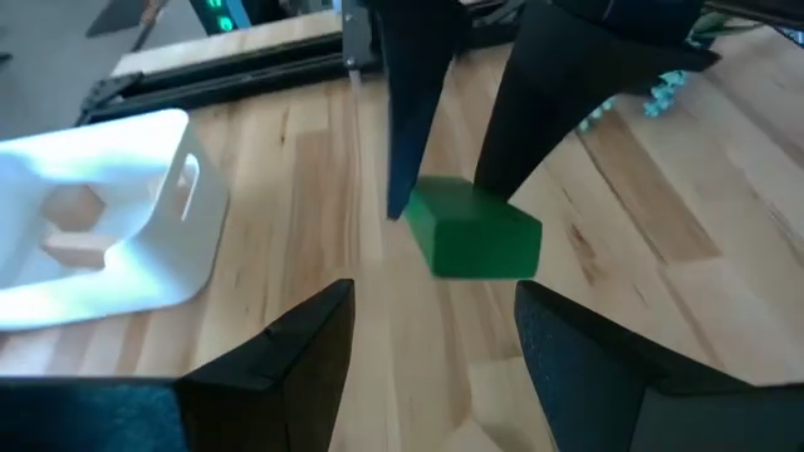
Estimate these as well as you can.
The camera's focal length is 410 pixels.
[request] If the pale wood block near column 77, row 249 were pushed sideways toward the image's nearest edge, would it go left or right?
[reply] Left
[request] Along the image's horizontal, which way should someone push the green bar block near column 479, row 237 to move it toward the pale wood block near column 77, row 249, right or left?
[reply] Left
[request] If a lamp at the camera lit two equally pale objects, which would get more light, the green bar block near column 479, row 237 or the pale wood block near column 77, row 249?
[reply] The green bar block
